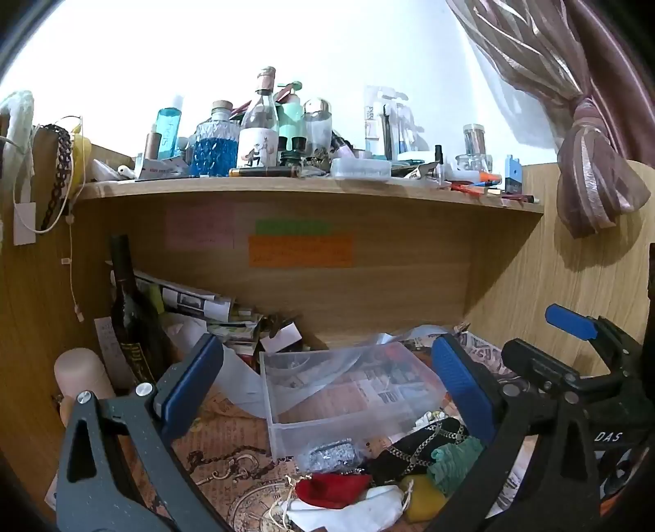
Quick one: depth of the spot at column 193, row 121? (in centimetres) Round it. It's about 41 centimetres away.
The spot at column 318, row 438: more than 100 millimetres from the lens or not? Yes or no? Yes.
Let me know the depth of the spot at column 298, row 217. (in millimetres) Somewhere near 478 millimetres.
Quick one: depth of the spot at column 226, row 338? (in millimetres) Approximately 368 millimetres.
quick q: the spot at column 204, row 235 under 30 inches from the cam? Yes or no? Yes.
